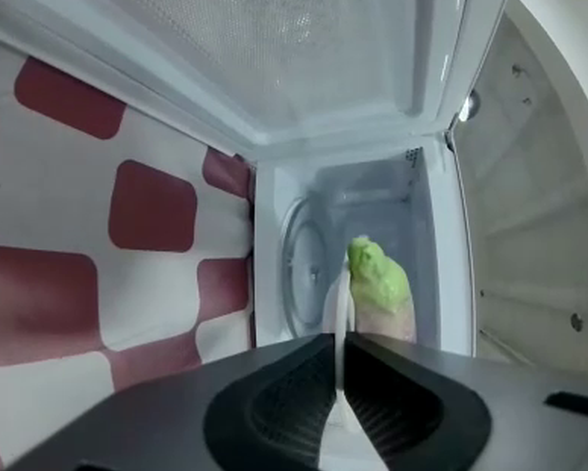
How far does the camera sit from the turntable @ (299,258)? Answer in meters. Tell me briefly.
Approximately 0.325 m.
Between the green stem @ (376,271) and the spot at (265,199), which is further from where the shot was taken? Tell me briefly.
the spot at (265,199)
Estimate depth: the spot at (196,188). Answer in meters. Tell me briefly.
Somewhere near 0.224 m.
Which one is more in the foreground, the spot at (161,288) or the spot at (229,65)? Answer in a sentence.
The spot at (229,65) is nearer the lens.
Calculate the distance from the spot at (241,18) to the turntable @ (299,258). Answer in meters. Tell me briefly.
About 0.278 m apart.
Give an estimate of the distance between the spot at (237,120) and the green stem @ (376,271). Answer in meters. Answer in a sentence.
I'd say 0.172 m.
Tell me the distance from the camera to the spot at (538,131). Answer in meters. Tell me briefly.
Depth: 1.711 m.
